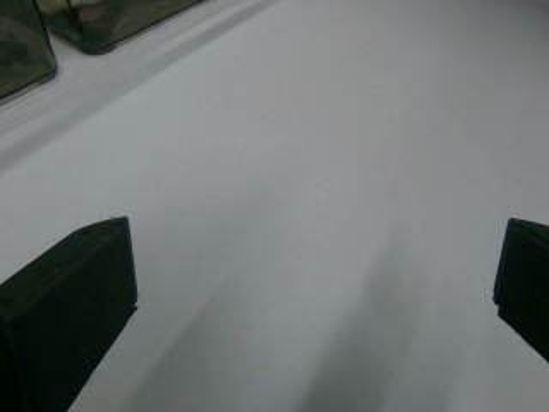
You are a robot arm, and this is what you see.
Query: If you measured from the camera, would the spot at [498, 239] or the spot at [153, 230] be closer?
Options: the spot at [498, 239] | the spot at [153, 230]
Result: the spot at [153, 230]
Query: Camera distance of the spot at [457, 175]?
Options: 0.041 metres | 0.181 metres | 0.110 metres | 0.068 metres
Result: 0.181 metres
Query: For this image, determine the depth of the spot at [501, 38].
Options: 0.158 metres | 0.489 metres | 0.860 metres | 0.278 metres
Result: 0.278 metres
